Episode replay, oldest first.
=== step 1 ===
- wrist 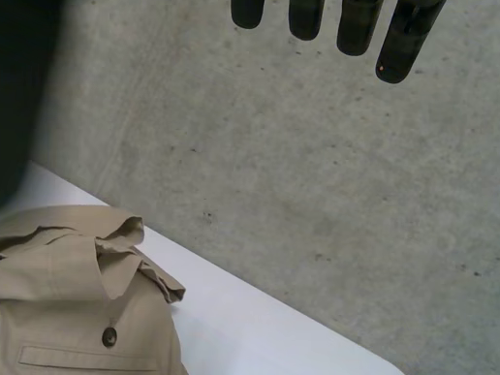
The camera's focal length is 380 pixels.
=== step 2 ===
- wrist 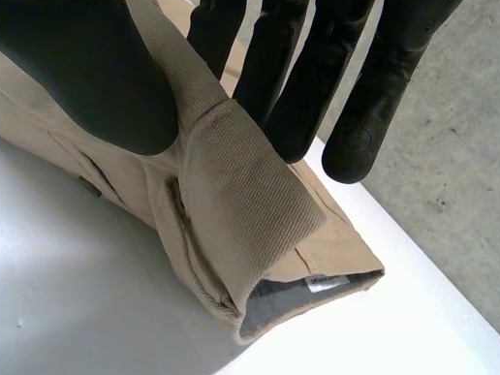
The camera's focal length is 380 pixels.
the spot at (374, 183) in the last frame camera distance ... 0.690m
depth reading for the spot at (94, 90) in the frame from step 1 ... 0.666m
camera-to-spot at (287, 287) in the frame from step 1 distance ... 0.690m
